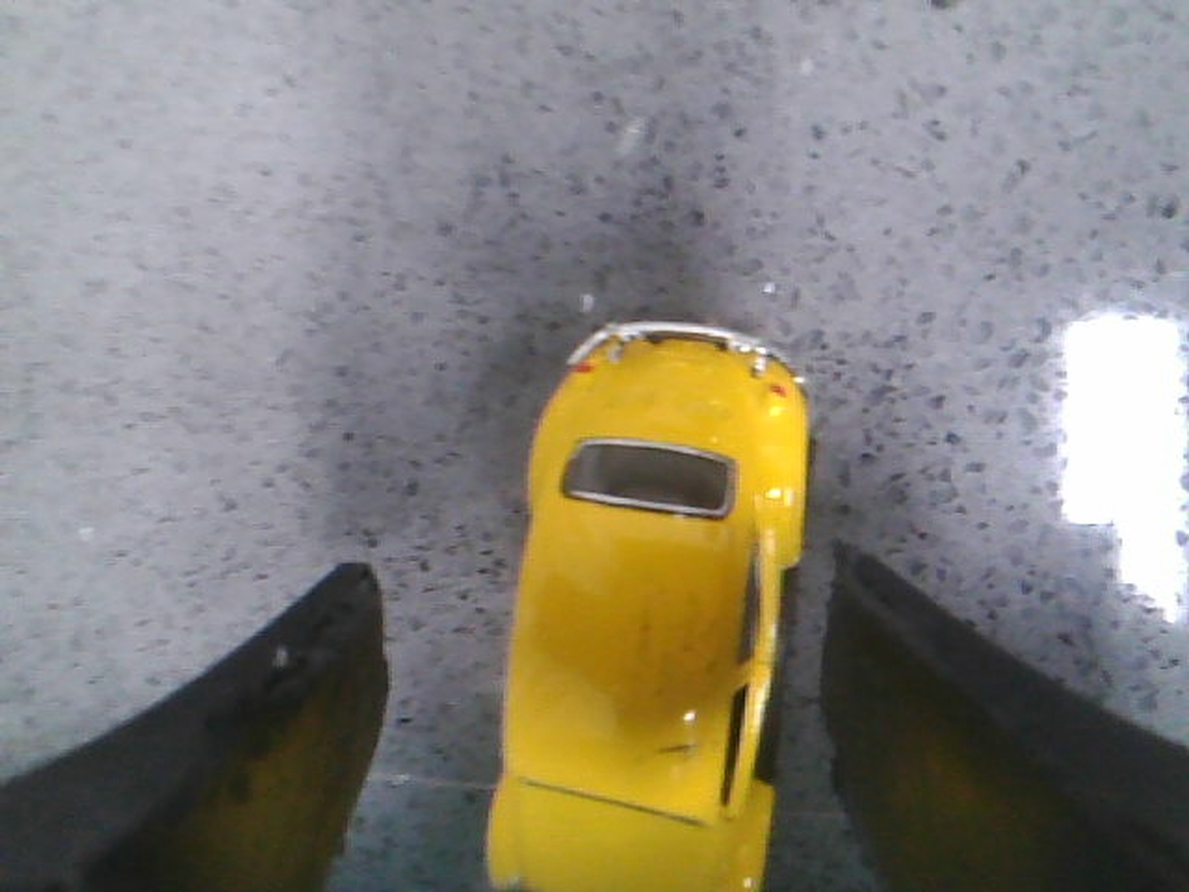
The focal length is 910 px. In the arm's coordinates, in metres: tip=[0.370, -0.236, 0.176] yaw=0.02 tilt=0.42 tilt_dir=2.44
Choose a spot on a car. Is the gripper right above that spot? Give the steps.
Car: at (671, 445)
Spot straight below the gripper: (624, 632)
Offset right in the image: about 0.004 m
Offset up in the image: about 0.026 m
Image right, in the arm's axes = (cos(yaw), sin(yaw)) = (cos(0.02), sin(0.02)) = (1.000, 0.020)
Image up, in the arm's axes = (-sin(yaw), cos(yaw)) = (-0.020, 1.000)
Move = offset right * image right + offset up * image up = 0.004 * (1.000, 0.020) + 0.026 * (-0.020, 1.000) = (0.003, 0.026) m
Goal = tip + move = (0.370, -0.236) + (0.003, 0.026) = (0.373, -0.210) m
Distance to move = sqrt(0.003^2 + 0.026^2) = 0.026 m
Lined up (within 0.02 m)? 0.026 >= 0.02, so no
